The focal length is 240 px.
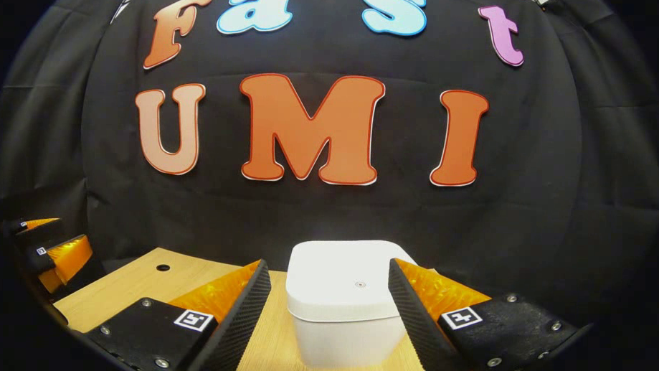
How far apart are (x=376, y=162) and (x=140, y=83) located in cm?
78.9

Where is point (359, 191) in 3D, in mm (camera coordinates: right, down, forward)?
(77, 19, 585)

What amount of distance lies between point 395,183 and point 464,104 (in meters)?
0.300

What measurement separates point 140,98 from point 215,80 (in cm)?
31.0

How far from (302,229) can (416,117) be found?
45.2 cm

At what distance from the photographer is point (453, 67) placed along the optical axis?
45.0 centimetres

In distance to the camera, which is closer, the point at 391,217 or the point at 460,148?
the point at 460,148

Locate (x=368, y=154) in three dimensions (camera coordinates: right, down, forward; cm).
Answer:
(9.6, -8.3, 54.4)

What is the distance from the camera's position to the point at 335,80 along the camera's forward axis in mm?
478

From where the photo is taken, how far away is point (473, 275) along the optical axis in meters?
0.675

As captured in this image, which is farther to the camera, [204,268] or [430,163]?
[204,268]

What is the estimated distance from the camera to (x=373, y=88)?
480 millimetres

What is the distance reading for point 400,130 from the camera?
520 millimetres

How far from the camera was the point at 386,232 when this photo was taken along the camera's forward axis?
0.631 meters

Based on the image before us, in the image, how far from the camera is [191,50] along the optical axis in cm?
44.7

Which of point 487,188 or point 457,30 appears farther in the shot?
point 487,188

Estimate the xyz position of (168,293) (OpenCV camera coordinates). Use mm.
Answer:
(-453, 365, 465)

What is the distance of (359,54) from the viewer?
0.455m

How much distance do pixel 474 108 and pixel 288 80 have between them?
1.577 feet

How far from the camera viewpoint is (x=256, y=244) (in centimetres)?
66.6

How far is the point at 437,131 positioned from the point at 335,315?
503 mm
